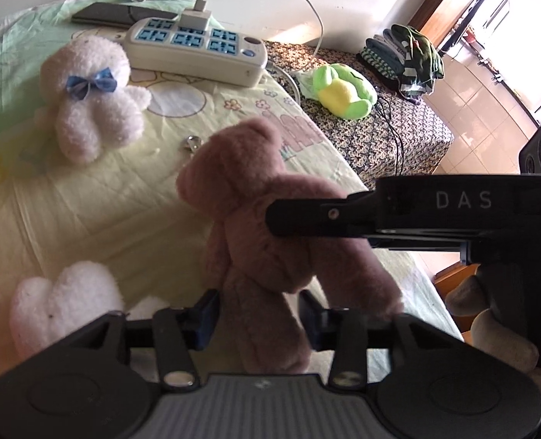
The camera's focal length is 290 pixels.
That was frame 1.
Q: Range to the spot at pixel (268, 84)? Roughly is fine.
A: about 0.33 m
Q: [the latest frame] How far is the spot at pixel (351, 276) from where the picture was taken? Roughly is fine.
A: about 0.13 m
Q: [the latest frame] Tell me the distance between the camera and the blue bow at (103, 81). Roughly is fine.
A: about 0.17 m
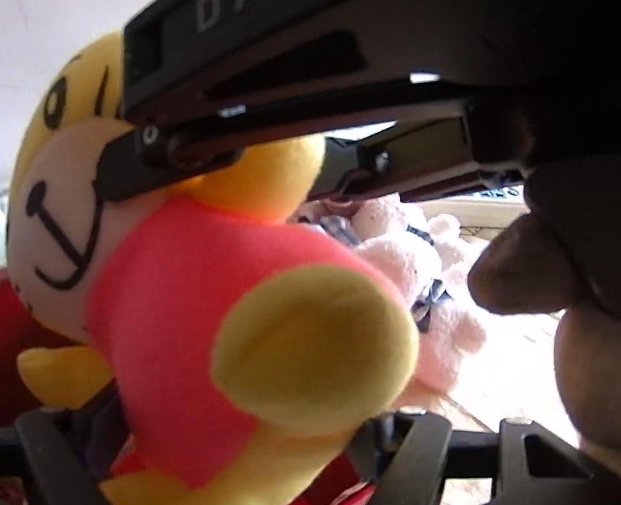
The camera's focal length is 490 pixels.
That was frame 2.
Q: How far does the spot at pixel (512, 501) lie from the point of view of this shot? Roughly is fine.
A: about 0.06 m
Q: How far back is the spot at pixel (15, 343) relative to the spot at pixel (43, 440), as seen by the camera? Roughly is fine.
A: about 0.19 m
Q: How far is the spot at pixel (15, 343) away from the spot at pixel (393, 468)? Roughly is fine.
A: about 0.28 m
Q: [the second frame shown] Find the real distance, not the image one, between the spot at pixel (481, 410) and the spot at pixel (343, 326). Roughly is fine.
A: about 0.32 m
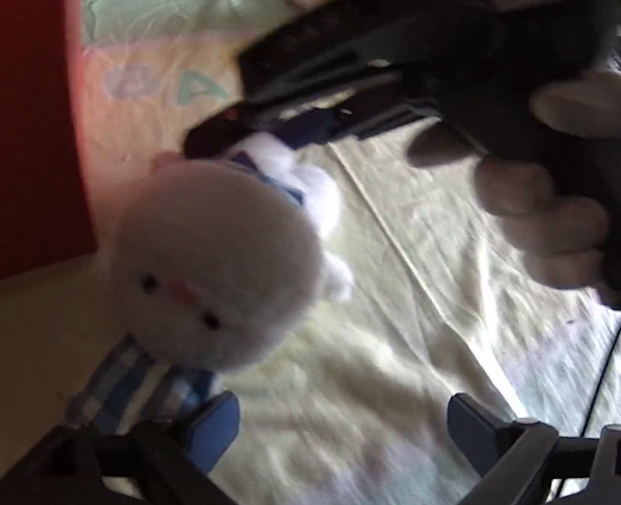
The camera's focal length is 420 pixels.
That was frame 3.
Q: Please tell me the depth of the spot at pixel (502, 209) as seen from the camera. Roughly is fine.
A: about 0.13 m
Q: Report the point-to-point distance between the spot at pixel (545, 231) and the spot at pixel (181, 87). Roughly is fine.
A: about 0.23 m
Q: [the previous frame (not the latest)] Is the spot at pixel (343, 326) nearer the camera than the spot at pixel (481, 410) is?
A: yes
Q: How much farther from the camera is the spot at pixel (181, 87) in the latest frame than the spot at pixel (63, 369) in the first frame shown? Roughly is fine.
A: 0.20 m
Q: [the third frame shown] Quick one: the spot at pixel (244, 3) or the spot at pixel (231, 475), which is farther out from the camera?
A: the spot at pixel (244, 3)
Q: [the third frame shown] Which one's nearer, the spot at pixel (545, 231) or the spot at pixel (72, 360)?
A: the spot at pixel (545, 231)
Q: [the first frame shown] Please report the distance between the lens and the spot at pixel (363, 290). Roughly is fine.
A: about 0.13 m
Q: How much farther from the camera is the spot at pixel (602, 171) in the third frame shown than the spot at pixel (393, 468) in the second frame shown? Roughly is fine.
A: 0.03 m
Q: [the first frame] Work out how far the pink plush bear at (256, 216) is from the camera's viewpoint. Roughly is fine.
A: about 0.15 m
